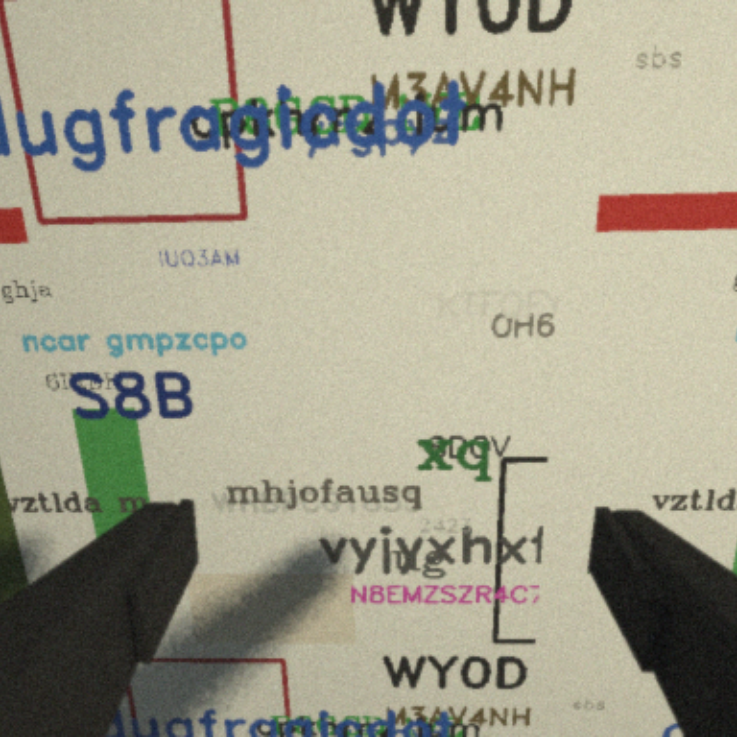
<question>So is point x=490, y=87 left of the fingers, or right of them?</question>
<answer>right</answer>
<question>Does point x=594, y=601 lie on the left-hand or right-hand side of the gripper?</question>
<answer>right</answer>
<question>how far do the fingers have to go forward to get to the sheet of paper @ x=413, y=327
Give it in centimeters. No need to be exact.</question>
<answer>5</answer>
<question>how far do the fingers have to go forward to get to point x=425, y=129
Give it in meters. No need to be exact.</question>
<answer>0.05</answer>
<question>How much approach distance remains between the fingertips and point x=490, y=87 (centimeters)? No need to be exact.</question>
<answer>5</answer>
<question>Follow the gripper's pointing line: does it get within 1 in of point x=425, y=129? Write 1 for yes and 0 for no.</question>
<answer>0</answer>
